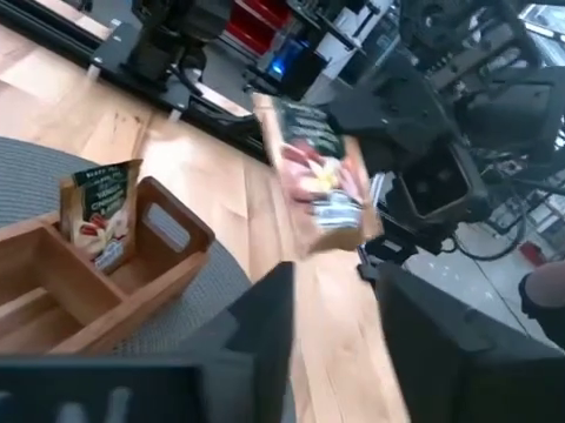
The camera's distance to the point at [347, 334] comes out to forty centimetres.
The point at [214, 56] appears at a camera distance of three hundred sixty-six centimetres.
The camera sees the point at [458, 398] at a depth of six centimetres.
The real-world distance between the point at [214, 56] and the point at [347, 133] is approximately three hundred eighty centimetres.
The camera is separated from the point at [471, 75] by twenty-three centimetres.
